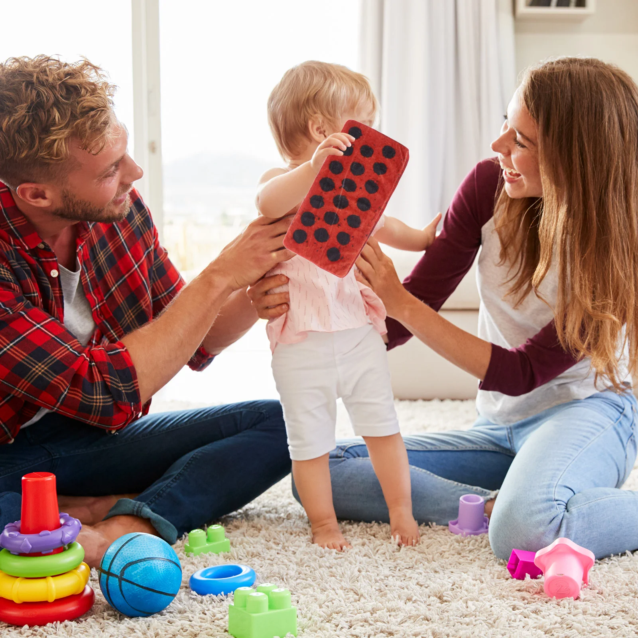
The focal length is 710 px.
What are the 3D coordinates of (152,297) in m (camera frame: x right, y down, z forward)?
(-0.34, -0.04, 1.44)

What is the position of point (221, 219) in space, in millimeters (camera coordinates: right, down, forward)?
(-545, -561, 3988)

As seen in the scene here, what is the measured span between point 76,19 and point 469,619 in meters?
3.05

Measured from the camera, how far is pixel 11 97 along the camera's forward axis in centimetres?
112

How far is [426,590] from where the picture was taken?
1.02 m

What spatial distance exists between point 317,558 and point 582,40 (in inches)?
123

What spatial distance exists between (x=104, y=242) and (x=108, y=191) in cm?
17

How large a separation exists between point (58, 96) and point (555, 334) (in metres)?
0.92

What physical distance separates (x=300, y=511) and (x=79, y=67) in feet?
3.01

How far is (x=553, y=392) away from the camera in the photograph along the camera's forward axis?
138cm

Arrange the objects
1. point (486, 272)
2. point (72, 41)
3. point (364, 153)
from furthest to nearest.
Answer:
point (72, 41), point (486, 272), point (364, 153)

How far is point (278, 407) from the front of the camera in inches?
56.9

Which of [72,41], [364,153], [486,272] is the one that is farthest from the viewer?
[72,41]

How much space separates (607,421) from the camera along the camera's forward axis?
1.31 metres

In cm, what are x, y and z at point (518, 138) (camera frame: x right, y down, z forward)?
(34, -31, 122)

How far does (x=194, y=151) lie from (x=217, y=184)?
0.71 ft

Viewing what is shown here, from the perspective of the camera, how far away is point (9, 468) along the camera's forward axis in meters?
1.21

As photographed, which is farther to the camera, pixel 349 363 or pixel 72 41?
pixel 72 41

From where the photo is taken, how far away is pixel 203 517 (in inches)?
50.8

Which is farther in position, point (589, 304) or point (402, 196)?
point (402, 196)

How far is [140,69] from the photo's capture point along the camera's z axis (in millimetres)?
3201

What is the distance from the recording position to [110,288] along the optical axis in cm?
133

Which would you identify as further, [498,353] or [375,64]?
[375,64]
